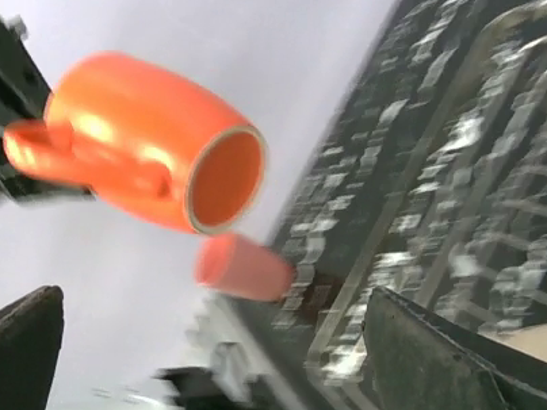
### If the pink cup @ (x=234, y=267) tows the orange mug @ (x=133, y=131) behind it, which way is the pair heading in the image, left or right?
right

### If the wrist camera were rolled a half turn about its viewing axis before the shot, which side of the orange mug @ (x=133, y=131) would the pink cup @ (x=234, y=267) appear on, right or left?
left

### At a constant speed, which of the orange mug @ (x=133, y=131) or the pink cup @ (x=234, y=267) would the camera reach later if heading straight for it?
the pink cup

### Would a stick that only spans the distance from the camera to the orange mug @ (x=133, y=131) be long enough to touch the pink cup @ (x=234, y=267) from the camera?
no

